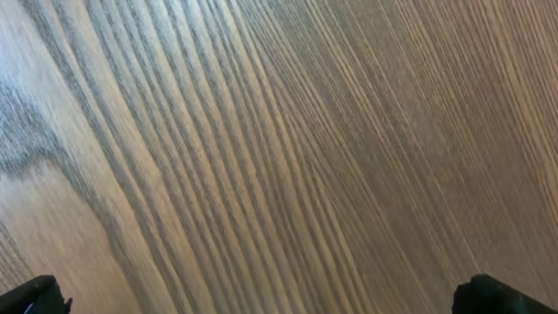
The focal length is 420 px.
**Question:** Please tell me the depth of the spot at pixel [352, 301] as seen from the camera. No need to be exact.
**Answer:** About 23 cm from the camera.

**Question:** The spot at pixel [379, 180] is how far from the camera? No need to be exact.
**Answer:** Roughly 23 cm.

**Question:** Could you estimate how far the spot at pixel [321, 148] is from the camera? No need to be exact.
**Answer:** Approximately 22 cm.

